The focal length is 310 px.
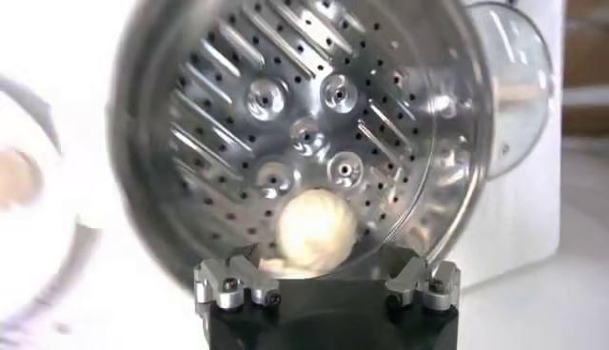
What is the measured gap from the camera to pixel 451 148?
29.9 centimetres

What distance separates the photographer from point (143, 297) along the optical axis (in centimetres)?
41.9

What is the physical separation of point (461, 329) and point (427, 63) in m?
0.422

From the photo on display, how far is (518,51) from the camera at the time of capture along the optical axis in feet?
1.701

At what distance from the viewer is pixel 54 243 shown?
369 millimetres

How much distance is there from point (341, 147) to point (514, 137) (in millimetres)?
412

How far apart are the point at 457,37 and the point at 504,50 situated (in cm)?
33.7

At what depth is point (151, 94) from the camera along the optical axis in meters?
0.234

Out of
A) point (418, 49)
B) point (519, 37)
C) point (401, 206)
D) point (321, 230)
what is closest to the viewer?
point (321, 230)

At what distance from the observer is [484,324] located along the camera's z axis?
49.3cm

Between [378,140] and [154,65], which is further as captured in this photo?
[378,140]

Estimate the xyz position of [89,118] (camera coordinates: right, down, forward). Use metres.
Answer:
(-0.137, -0.036, 0.194)

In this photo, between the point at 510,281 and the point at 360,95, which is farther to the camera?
the point at 510,281

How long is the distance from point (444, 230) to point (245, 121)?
0.656 ft

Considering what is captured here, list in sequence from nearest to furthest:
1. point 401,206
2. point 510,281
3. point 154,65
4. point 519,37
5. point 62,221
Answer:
point 154,65, point 401,206, point 62,221, point 519,37, point 510,281

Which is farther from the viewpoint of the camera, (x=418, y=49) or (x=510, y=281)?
(x=510, y=281)

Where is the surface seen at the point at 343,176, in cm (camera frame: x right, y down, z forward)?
(3.4, 0.0, 30.5)

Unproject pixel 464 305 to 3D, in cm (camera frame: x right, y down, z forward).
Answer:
(27.6, 22.7, 54.4)

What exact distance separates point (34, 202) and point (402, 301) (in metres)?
0.422

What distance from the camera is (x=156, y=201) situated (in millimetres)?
244

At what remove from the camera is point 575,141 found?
1260 mm

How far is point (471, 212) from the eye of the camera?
0.270 metres

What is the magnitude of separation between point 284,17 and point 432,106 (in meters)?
0.165
